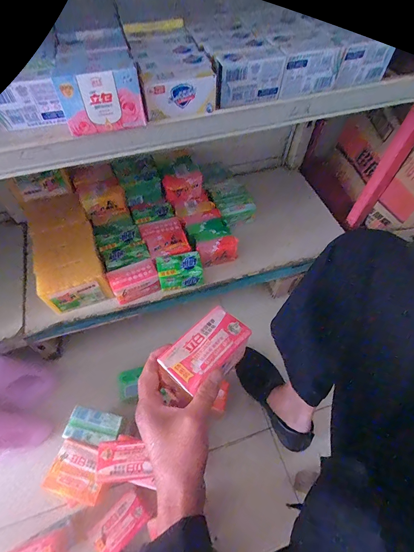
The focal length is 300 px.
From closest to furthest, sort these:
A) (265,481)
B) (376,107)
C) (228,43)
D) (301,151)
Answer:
1. (228,43)
2. (376,107)
3. (265,481)
4. (301,151)

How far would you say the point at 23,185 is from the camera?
711mm

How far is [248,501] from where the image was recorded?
64.5cm

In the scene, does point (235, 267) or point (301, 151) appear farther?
point (301, 151)

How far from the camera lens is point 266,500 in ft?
2.127

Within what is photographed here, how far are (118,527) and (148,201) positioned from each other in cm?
72.6

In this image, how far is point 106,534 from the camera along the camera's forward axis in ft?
1.922

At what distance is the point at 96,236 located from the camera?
2.356ft

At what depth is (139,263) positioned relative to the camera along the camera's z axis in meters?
0.694

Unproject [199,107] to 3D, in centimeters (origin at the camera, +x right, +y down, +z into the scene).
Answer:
(-1.1, -23.0, 40.4)

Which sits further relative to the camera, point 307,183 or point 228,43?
point 307,183

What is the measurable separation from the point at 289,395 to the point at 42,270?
62.7cm

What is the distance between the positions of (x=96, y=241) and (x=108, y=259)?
5.6cm

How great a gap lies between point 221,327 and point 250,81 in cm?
34.1

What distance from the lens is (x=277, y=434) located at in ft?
2.400

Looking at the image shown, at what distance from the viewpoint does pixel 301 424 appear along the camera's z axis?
663 millimetres

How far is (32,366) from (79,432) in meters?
0.187

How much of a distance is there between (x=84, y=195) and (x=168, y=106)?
1.440ft

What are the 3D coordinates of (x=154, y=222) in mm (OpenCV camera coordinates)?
(-136, -138, 765)

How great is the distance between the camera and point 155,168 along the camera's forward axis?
2.502 ft

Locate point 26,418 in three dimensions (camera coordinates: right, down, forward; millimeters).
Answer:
(-392, 310, 643)

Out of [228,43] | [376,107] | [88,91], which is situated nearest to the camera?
[88,91]

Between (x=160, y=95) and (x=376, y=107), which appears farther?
(x=376, y=107)
